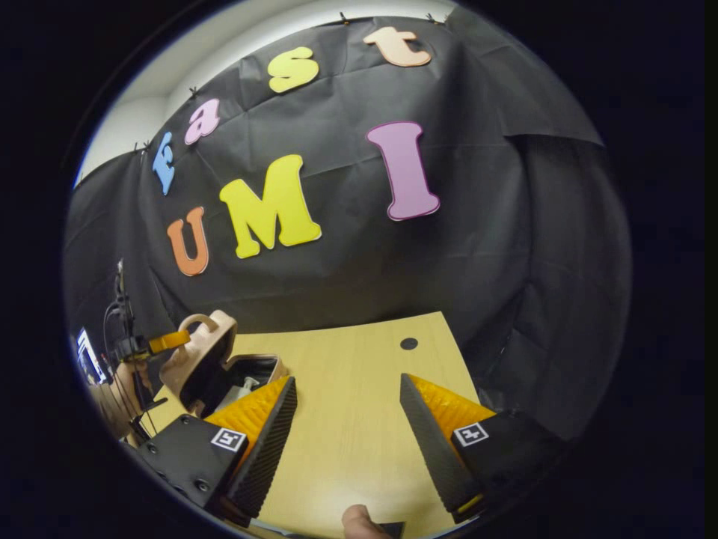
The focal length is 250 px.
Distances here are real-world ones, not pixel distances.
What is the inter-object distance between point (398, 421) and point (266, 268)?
0.664 m

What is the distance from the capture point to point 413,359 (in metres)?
0.631

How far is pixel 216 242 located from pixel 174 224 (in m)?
0.259

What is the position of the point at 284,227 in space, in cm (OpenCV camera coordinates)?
(-23.2, -15.7, 74.6)

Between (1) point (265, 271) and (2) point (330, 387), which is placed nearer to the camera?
(2) point (330, 387)

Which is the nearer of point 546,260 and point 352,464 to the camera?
point 352,464

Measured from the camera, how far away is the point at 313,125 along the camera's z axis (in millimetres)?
628

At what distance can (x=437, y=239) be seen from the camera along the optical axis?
0.732m

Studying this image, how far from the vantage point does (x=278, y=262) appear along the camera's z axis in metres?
0.789

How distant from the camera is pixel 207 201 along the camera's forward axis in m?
0.754

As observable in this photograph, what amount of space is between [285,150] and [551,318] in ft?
3.629

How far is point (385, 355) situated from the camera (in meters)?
0.669

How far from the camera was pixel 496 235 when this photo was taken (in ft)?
2.346

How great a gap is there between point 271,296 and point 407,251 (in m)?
0.498

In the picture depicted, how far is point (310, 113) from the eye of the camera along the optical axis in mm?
613

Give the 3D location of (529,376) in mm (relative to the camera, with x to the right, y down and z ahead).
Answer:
(754, 490, 772)

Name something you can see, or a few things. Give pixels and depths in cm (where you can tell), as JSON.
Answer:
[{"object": "small beige suitcase", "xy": [207, 352]}, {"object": "light wooden table", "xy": [353, 359], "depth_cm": 67.6}]
